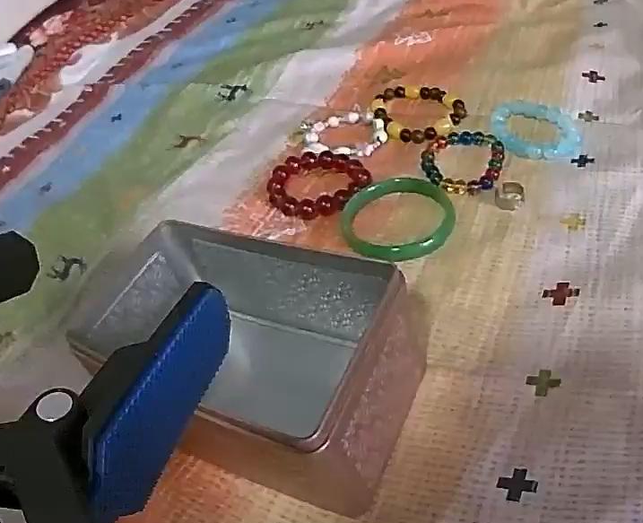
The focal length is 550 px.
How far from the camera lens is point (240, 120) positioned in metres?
0.489

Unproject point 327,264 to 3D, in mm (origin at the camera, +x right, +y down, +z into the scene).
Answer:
(3, 1, 253)

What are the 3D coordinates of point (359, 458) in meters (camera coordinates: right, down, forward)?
(0.011, 0.077, 0.207)

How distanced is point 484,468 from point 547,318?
3.61 inches

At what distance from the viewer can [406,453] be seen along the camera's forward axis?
0.242m

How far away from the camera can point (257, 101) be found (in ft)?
1.657

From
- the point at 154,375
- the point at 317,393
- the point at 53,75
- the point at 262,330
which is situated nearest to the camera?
the point at 154,375

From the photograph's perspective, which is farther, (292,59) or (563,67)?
(292,59)

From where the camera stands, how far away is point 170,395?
96 mm

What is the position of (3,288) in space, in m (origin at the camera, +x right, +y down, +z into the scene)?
(-0.094, 0.013, 0.143)

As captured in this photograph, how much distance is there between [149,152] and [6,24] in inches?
27.85

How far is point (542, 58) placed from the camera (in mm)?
442

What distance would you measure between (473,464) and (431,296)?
0.352 ft

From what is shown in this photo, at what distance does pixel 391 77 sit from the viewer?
485 millimetres

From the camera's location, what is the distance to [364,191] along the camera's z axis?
1.225 feet

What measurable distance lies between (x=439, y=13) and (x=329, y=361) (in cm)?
44.6

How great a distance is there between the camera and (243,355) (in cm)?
29.8

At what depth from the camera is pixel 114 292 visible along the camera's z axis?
270mm

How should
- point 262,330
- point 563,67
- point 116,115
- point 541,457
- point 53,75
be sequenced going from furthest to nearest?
point 53,75, point 116,115, point 563,67, point 262,330, point 541,457

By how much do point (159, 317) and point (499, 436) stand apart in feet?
0.601

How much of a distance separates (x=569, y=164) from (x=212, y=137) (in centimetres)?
30.1

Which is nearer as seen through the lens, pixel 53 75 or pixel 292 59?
pixel 292 59
